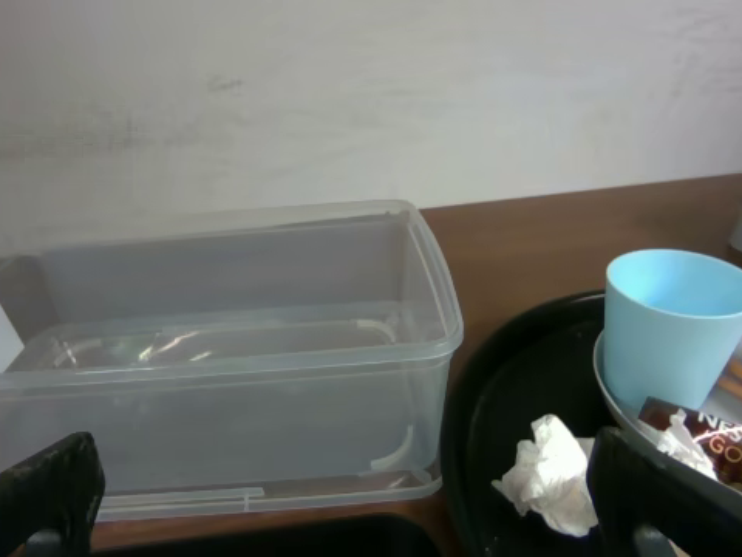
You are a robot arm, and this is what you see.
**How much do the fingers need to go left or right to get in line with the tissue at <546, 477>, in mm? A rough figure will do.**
right: 96 mm

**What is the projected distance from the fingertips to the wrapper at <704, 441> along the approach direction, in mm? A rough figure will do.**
129 mm

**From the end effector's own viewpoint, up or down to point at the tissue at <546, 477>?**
down

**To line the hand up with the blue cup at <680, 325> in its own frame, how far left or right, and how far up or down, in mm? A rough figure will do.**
right: 178 mm and down: 67 mm

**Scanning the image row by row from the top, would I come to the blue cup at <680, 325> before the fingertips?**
yes

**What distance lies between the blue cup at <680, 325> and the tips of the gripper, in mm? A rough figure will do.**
247 mm

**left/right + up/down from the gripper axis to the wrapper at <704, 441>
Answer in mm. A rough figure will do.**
right: 190 mm and down: 122 mm

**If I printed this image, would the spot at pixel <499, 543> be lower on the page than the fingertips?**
yes

